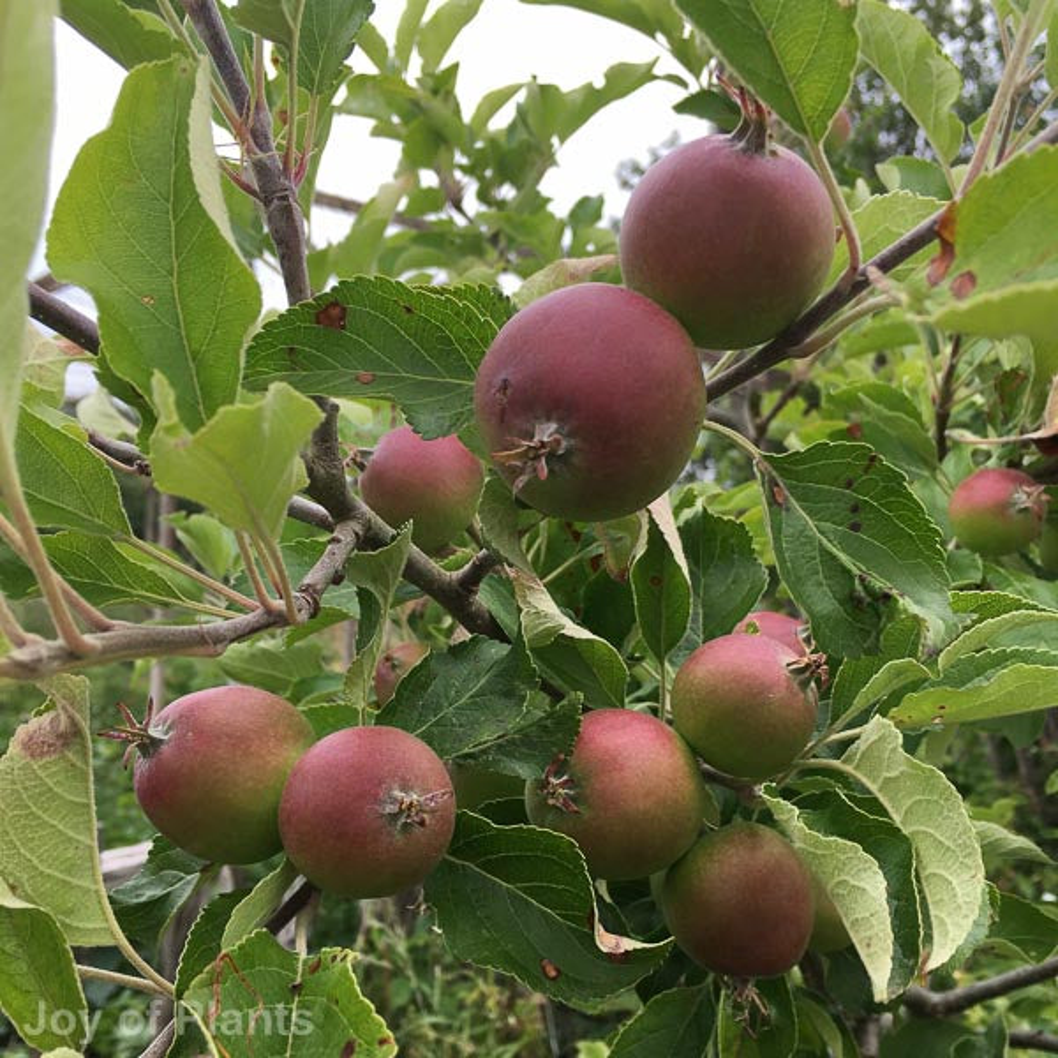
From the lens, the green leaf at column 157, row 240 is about 282 mm away.
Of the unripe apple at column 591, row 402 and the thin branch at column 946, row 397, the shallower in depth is the unripe apple.
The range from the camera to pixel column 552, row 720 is 324 mm.
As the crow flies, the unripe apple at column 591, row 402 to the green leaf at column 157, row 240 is 81 mm.
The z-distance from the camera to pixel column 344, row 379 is 315 mm.
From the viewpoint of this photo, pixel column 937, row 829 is 301 mm away.
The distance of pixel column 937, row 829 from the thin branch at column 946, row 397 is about 234 mm.
